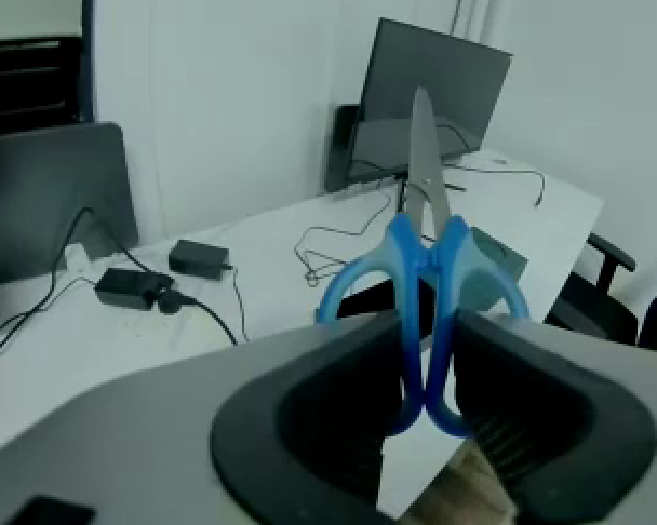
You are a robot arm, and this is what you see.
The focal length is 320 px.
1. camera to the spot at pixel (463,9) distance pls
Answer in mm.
854mm.
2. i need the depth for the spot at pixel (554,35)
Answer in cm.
87.6cm.
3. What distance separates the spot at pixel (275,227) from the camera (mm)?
746mm.
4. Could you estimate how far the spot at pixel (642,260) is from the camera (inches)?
40.8in.
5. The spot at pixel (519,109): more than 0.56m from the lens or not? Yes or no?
Yes.
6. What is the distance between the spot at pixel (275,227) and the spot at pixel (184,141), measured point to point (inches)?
10.4in.
